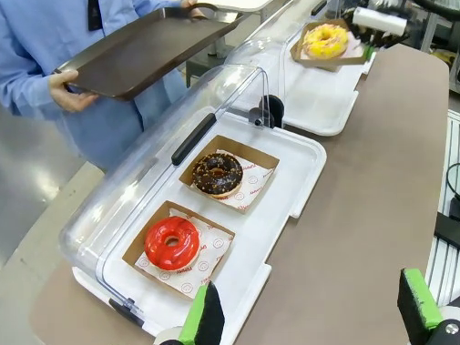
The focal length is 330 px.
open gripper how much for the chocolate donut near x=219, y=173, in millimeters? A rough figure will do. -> 89 mm
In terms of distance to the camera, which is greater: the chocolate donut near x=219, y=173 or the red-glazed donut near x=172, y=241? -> the chocolate donut
